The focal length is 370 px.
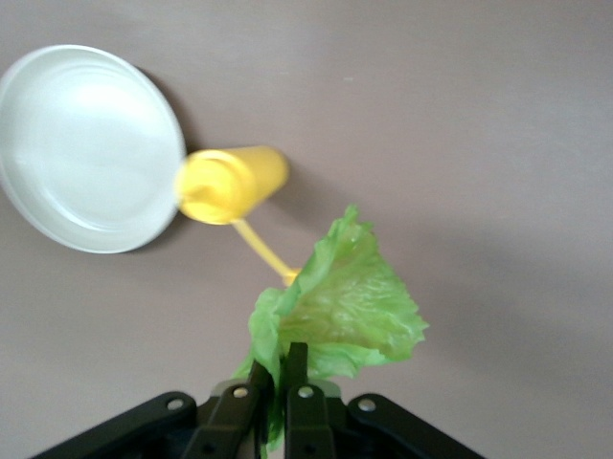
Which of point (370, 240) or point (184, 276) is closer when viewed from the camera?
point (370, 240)

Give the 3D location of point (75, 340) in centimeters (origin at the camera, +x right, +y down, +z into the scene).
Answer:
(-28.8, 13.5, 45.2)

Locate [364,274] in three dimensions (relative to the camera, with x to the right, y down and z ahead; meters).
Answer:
(0.026, 0.020, 0.173)

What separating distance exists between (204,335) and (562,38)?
0.45 m

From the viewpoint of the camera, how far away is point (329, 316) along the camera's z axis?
0.543 ft

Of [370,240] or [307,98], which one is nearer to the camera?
[370,240]

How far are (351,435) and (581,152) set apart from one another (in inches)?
13.60

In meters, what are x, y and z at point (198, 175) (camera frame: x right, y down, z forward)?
(-0.066, -0.033, 0.221)

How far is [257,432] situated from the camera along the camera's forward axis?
0.12 m

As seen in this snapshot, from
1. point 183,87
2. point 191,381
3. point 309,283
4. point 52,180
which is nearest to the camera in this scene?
point 309,283

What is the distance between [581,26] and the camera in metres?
0.30

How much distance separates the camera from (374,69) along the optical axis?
0.33 metres

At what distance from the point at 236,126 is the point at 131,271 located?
20.4 cm

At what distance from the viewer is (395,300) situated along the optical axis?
6.82 inches

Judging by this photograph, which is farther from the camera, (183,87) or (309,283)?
(183,87)

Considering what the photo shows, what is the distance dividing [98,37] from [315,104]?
8.62 inches

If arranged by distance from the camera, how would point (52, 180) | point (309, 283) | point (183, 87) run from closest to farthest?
point (309, 283)
point (183, 87)
point (52, 180)

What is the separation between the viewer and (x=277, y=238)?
1.259 ft

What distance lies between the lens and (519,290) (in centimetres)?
36.7

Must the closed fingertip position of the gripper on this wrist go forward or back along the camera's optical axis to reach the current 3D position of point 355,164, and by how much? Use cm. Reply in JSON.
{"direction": "forward", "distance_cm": 19.0}

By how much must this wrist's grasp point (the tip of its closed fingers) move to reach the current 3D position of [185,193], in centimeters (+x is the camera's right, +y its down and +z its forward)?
(-6.4, -8.2, 6.0)

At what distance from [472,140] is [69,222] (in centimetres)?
41.6

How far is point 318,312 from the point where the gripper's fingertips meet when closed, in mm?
28

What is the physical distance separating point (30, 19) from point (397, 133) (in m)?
0.37

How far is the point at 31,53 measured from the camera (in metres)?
0.36

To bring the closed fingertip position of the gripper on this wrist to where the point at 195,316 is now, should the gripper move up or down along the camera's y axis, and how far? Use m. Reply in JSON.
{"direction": "down", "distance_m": 0.038}

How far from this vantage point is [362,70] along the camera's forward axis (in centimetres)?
33.1
